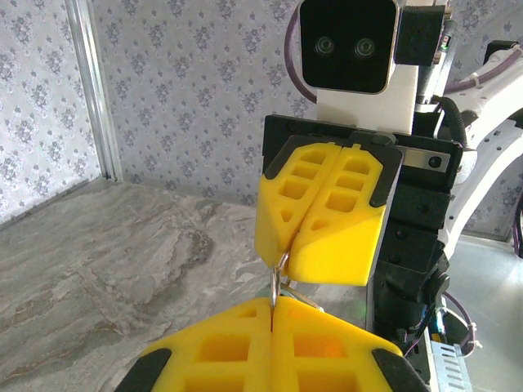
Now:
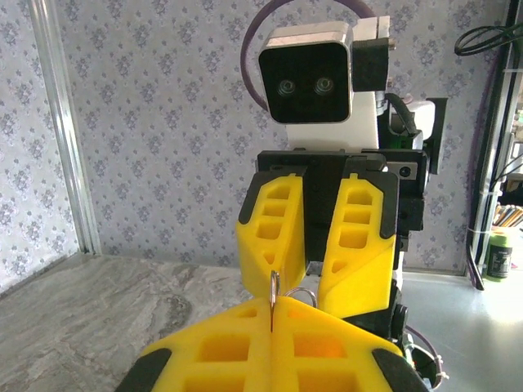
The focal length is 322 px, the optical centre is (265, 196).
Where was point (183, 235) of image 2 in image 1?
[207, 169]
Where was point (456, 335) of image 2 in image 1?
[493, 303]
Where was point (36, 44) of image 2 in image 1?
out of view
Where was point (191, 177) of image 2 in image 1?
[219, 107]
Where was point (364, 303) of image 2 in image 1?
moved
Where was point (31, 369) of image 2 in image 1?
[55, 289]
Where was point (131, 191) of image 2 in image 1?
[154, 118]
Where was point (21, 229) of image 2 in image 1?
[42, 149]
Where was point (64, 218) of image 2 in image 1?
[86, 141]
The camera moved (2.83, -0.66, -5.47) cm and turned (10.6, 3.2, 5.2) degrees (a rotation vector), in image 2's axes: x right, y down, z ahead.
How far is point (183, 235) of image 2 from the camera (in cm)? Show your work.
Same point in image 1: (207, 169)
Lens distortion: small
Without the rotation = (207, 169) rotated by (-10.6, -3.2, -5.2) degrees = (188, 235)
Shift in x = 188 - 183 = 5 px, too small to triangulate
Depth ≈ 89.3 cm
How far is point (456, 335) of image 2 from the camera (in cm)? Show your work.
Same point in image 1: (493, 303)
Lens distortion: small
Without the rotation = (493, 303) rotated by (-10.6, -3.2, -5.2) degrees = (494, 346)
Shift in x = 494 - 456 = 38 px
Pixels from centre = 494 - 265 = 229 px
Depth = (focal length * move right - pixels from centre * move ahead) / shift = (322 * 2.83 - 229 * (-5.47)) / 38 = (911.26 - (-1252.63)) / 38 = 2163.89 / 38 = 56.9 cm
